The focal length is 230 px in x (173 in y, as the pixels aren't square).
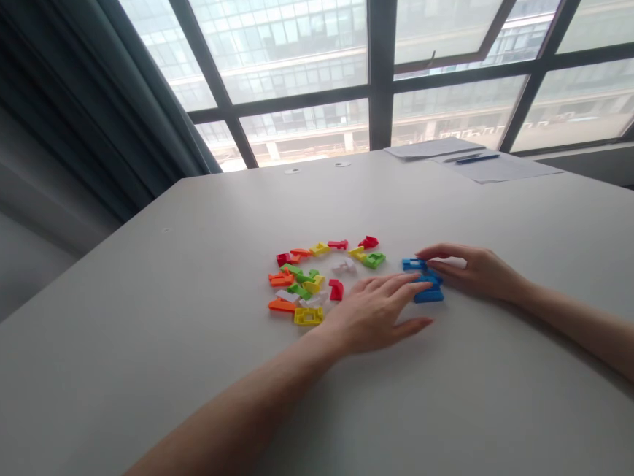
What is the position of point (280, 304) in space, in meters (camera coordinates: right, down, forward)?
(-0.051, 0.126, 0.331)

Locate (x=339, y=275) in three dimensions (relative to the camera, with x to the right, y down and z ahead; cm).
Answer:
(3.8, 8.1, 38.1)

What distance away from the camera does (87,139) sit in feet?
3.240

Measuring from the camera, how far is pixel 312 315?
1.043 feet

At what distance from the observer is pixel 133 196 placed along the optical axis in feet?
3.922

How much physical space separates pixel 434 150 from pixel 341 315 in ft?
2.917

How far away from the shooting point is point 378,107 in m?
1.147

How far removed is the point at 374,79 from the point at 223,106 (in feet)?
2.536

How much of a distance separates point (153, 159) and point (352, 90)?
110.8 centimetres

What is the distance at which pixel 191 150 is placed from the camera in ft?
3.590

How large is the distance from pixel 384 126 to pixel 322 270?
1.270 metres

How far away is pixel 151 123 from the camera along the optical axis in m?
0.982

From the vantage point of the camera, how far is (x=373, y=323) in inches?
10.11

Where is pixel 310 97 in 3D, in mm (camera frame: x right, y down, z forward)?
(-30, -975, 1151)

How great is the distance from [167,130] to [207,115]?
0.254 m

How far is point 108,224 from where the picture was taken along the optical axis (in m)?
1.193

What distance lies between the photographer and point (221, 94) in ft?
3.572
